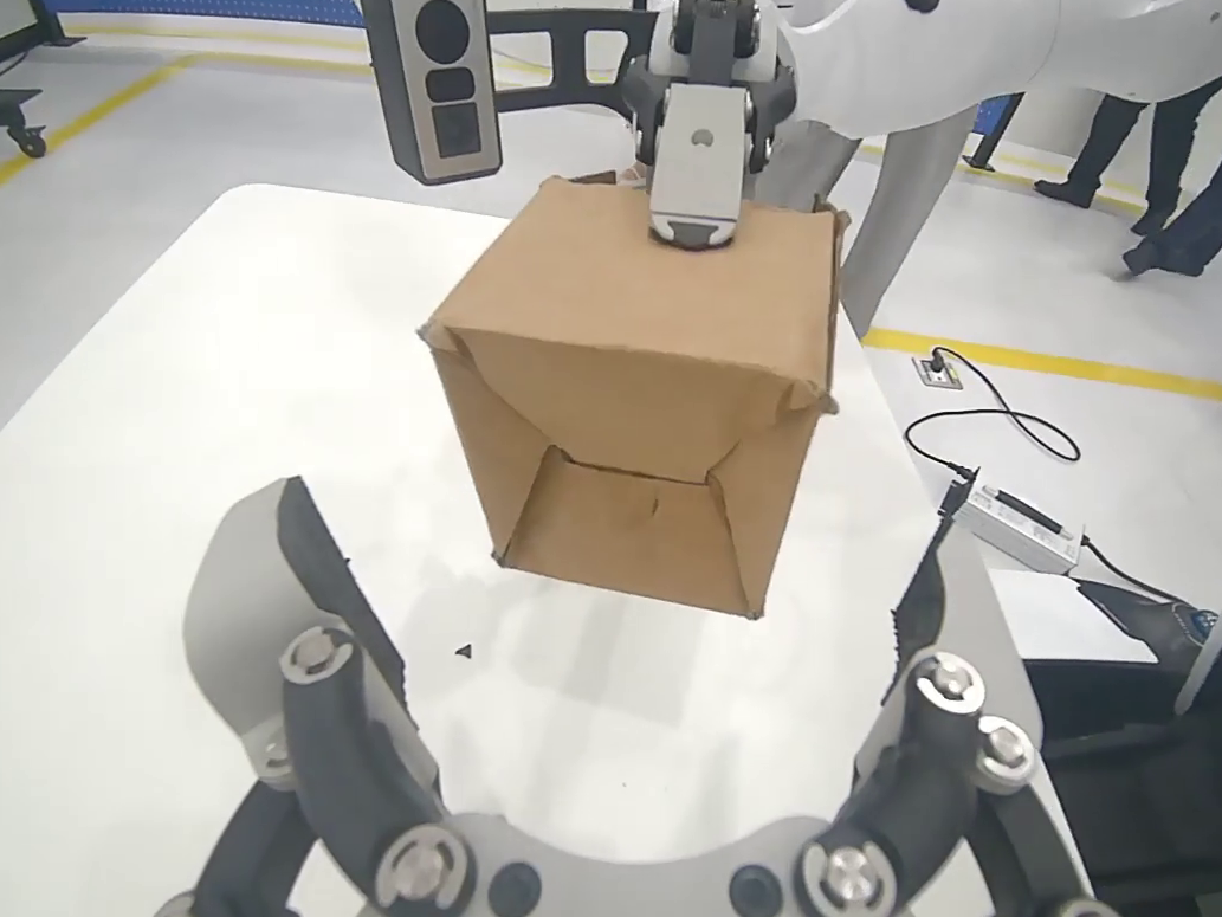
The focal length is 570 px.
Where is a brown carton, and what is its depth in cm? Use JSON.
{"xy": [639, 428], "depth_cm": 12.7}
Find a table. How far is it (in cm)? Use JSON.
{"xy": [96, 451], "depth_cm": 30.6}
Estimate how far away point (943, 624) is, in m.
0.092
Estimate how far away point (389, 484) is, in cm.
33.1
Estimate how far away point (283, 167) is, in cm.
177.6
